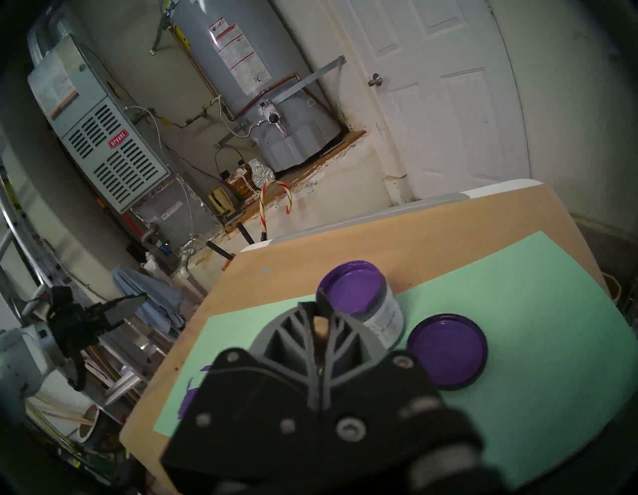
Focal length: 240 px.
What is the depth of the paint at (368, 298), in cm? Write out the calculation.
Physical size ≈ 9.2 cm
Edge pixels: (331, 270), (403, 324)
Size in the image = sqrt((403 - 331)^2 + (324 - 270)^2) = 90 px
Depth = focal length * physical size / size in the image = 240 * 9.2 / 90 = 24.5 cm
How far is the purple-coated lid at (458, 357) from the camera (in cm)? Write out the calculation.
Physical size ≈ 7.0 cm
Edge pixels: (427, 318), (475, 379)
Size in the image = sqrt((475 - 427)^2 + (379 - 318)^2) = 78 px
Depth = focal length * physical size / size in the image = 240 * 7.0 / 78 = 21.5 cm
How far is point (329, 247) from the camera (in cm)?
43.4
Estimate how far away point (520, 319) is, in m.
0.194
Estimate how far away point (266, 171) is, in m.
1.734
